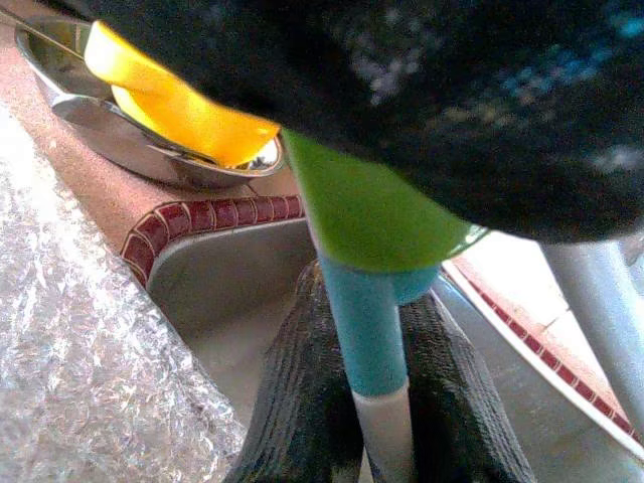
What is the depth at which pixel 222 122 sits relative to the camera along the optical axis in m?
0.222

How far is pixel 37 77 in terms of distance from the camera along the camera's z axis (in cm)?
19.8

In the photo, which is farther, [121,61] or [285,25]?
[121,61]

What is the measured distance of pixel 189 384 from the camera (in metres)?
0.120

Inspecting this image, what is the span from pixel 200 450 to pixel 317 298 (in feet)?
0.220

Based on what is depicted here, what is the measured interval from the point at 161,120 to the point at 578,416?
41.1 cm

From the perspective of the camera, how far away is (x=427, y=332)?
0.065m

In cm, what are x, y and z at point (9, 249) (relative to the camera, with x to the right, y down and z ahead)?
(-9.4, 0.4, 12.1)

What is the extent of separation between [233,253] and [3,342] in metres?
0.163

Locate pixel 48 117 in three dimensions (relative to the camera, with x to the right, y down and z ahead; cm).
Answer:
(-13.6, -5.9, 20.0)

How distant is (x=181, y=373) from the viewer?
0.397 ft

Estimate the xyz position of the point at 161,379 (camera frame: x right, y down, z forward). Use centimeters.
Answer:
(-4.6, 4.1, 11.6)

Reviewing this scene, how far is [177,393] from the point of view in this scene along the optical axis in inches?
4.55

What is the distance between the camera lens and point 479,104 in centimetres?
3.8

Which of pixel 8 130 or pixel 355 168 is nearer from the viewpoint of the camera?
pixel 355 168

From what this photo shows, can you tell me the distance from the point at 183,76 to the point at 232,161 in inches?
8.01

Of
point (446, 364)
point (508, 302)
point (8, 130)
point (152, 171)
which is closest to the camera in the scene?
point (446, 364)

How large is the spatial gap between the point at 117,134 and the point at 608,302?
0.214 m

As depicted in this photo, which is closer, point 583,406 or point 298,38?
point 298,38

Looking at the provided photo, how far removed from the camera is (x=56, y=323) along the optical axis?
112 millimetres

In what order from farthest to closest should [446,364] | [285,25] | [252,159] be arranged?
[252,159], [446,364], [285,25]

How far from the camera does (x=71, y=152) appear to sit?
0.194 meters

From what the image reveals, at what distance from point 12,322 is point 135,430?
4.3cm
